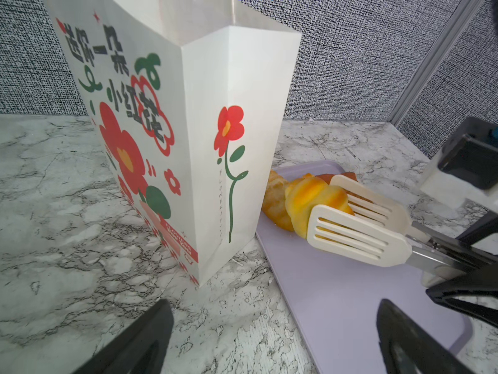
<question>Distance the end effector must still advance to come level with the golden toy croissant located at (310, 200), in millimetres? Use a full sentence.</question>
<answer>For the fingertips to be even with the golden toy croissant located at (310, 200), the arm must advance 120 millimetres.</answer>
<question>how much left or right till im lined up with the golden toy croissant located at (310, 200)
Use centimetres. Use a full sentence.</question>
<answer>The lateral offset of the golden toy croissant located at (310, 200) from the gripper fingertips is 4.0 centimetres right.</answer>
